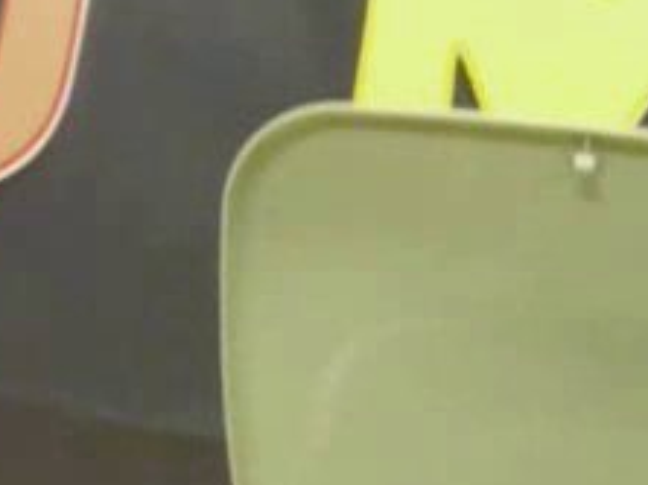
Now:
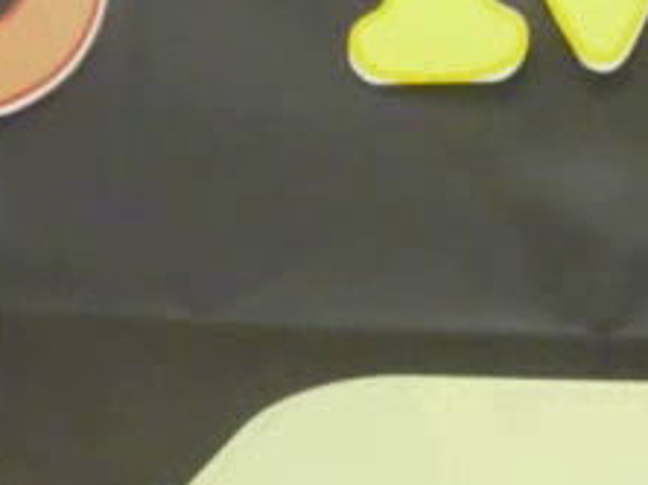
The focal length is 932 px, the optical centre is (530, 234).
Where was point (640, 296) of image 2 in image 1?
hidden
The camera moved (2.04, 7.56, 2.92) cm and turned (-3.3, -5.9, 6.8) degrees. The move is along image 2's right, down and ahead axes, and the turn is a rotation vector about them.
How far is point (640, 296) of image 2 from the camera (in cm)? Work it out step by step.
Same point in image 1: hidden, so can't triangulate
Depth ≈ 56.5 cm
